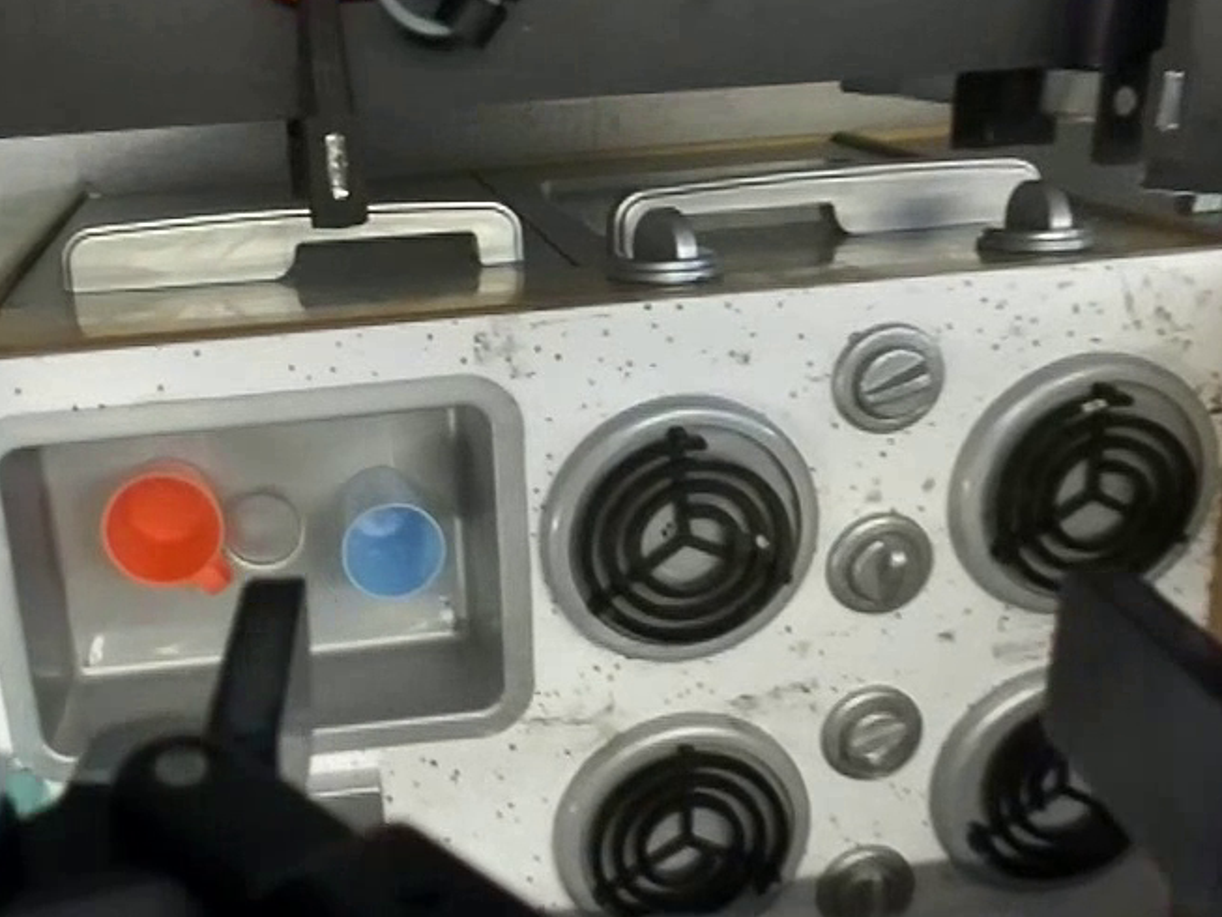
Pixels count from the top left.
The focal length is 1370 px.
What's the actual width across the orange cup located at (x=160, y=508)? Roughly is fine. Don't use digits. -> six centimetres
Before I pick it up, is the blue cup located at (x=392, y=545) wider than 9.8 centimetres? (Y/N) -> N
